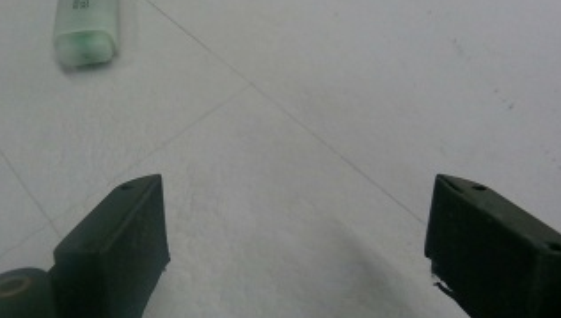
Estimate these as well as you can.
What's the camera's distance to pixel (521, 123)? About 6.4 in
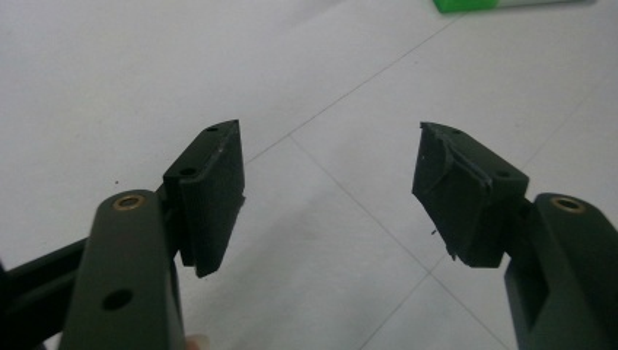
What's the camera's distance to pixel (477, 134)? About 6.7 in
